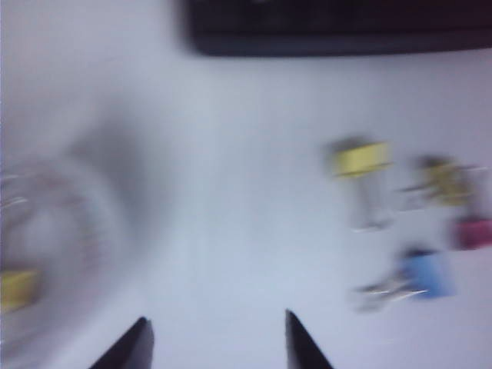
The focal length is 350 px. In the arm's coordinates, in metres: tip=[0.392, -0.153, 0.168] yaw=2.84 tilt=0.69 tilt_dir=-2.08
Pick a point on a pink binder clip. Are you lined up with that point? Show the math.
Pink binder clip: pixel (474, 233)
Spot straight below the gripper: (205, 285)
Gap right in the image ≈ 0.158 m
Gap up in the image ≈ 0.030 m
Image right, in the arm's axes = (cos(yaw), sin(yaw)) = (cos(2.84), sin(2.84)) = (-0.955, 0.297)
Image up, in the arm's axes = (-sin(yaw), cos(yaw)) = (-0.297, -0.955)
Move = gap right * image right + gap up * image up = 0.158 * (-0.955, 0.297) + 0.030 * (-0.297, -0.955) = (-0.160, 0.018) m
New position = tip + move = (0.392, -0.153) + (-0.160, 0.018) = (0.232, -0.135) m
Distance to move = sqrt((-0.160)^2 + 0.018^2) = 0.161 m
Lined up (within 0.02 m)? 0.161 >= 0.02, so no
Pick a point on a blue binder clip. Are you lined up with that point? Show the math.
Blue binder clip: pixel (427, 274)
Spot straight below the gripper: (205, 285)
Gap right in the image ≈ 0.125 m
Gap up in the image ≈ 0.006 m
Image right, in the arm's axes = (cos(yaw), sin(yaw)) = (cos(2.84), sin(2.84)) = (-0.955, 0.297)
Image up, in the arm's axes = (-sin(yaw), cos(yaw)) = (-0.297, -0.955)
Move = gap right * image right + gap up * image up = 0.125 * (-0.955, 0.297) + 0.006 * (-0.297, -0.955) = (-0.121, 0.031) m
New position = tip + move = (0.392, -0.153) + (-0.121, 0.031) = (0.271, -0.122) m
Distance to move = sqrt((-0.121)^2 + 0.031^2) = 0.125 m
Lined up (within 0.02 m)? 0.125 >= 0.02, so no
